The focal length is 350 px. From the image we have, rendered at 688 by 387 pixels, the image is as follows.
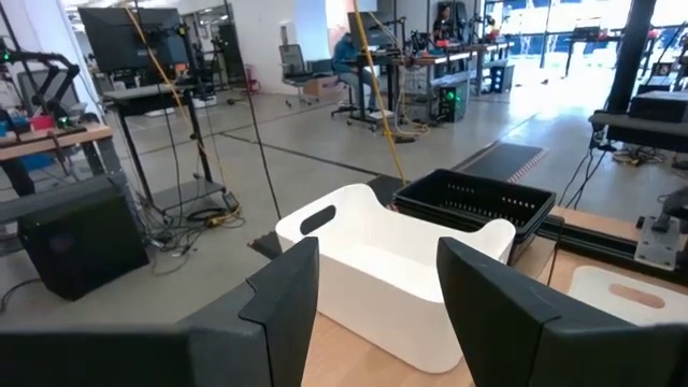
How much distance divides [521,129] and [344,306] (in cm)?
434.2

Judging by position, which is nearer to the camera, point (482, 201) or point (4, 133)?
point (482, 201)

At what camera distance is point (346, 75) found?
187.40 inches

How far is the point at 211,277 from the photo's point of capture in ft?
6.685

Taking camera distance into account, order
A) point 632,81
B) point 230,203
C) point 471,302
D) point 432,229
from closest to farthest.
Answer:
1. point 471,302
2. point 432,229
3. point 632,81
4. point 230,203

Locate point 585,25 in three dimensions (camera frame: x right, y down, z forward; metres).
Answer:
(3.253, -2.342, 4.689)

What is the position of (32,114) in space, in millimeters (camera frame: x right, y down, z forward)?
(-2046, -537, 2241)

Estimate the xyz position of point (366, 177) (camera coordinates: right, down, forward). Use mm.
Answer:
(177, -175, 3211)

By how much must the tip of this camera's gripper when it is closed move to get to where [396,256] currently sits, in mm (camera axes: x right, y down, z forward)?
(50, 53, 315)

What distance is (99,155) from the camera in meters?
2.296

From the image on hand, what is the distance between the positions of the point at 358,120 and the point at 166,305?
149.97 inches

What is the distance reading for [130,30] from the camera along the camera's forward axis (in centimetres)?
230.4

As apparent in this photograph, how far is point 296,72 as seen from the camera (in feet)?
20.120

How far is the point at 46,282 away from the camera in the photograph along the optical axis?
1952 millimetres

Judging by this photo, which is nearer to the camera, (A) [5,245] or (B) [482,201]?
(B) [482,201]

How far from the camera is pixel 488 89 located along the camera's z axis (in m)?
5.607

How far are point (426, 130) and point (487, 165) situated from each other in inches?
50.85

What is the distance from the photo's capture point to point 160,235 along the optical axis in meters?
2.429

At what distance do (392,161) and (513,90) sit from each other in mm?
3248

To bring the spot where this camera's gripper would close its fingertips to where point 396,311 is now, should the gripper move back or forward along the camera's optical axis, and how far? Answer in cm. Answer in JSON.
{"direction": "forward", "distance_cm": 16.4}

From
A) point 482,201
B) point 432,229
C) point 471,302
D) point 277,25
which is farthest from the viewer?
point 277,25

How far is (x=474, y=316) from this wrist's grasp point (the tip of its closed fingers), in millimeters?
36

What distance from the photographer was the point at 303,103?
244.46 inches

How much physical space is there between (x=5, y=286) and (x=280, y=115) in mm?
4127

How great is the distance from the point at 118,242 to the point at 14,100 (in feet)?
3.967

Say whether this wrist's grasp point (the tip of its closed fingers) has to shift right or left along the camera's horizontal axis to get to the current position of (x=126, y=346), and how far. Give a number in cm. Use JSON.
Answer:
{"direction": "left", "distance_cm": 3.2}

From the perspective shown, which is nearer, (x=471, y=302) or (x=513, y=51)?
(x=471, y=302)
